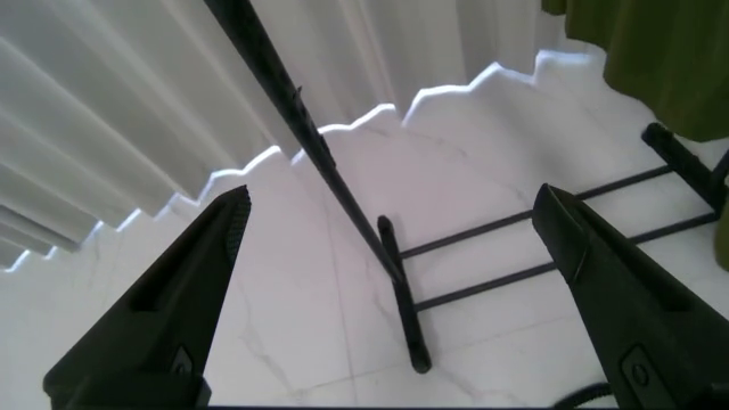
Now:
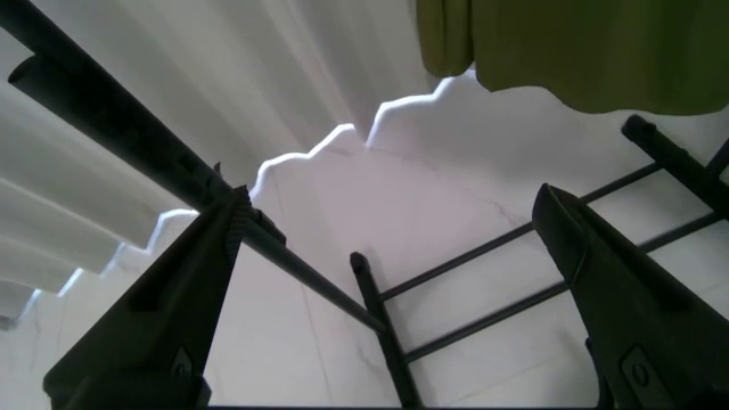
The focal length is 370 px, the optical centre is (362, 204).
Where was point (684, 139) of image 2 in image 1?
[698, 147]
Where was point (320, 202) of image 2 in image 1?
[355, 172]
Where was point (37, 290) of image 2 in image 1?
[100, 223]
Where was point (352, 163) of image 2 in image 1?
[388, 142]
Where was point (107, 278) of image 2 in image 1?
[161, 221]
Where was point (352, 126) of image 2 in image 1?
[393, 106]
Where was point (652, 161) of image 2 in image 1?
[664, 163]
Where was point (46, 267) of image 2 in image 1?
[110, 202]
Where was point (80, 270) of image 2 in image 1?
[138, 211]
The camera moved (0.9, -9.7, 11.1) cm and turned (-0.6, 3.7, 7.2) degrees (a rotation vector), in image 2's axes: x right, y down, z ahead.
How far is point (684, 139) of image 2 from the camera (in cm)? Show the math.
In image 1: (698, 147)
Lens distortion: small
Without the rotation = (698, 147) rotated by (0.6, -3.7, -7.2) degrees = (648, 108)
Shift in x = 648 - 684 = -36 px
Pixels from centre = 648 - 362 = 286 px
Depth = (focal length * move right - pixels from centre * move ahead) / shift = (370 * 0.9 - 286 * 11.1) / (-36) = (333 - 3174.6) / (-36) = -2841.6 / (-36) = 78.9 cm
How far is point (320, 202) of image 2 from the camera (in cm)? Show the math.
In image 1: (355, 172)
Lens distortion: small
Without the rotation = (355, 172) rotated by (0.6, -3.7, -7.2) degrees = (327, 171)
Shift in y = 171 - 202 = -31 px
Pixels from centre = 171 - 204 = -33 px
Depth = (focal length * move down - pixels from centre * move ahead) / shift = (370 * (-9.7) - (-33) * 11.1) / (-31) = (-3589 - (-366.3)) / (-31) = -3222.7 / (-31) = 104.0 cm
